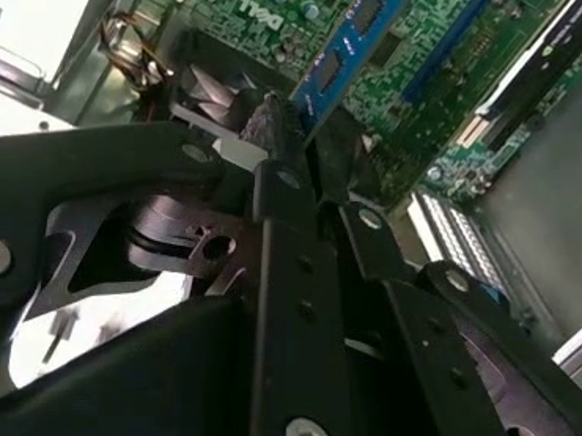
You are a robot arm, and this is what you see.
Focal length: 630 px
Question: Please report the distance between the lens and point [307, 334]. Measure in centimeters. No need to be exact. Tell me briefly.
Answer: The distance between the lens and point [307, 334] is 8 centimeters.

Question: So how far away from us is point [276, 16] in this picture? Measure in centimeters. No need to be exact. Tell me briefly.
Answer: The estimated depth of point [276, 16] from the camera is 34 centimeters.

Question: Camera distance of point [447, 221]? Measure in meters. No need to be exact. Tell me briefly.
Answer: From the viewpoint of this photo, point [447, 221] is 0.38 meters away.

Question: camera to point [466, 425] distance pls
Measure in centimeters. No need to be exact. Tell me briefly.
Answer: The camera sees point [466, 425] at a depth of 8 centimeters.

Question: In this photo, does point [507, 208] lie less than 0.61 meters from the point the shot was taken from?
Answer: Yes.

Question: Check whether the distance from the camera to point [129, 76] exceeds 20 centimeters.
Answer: Yes.

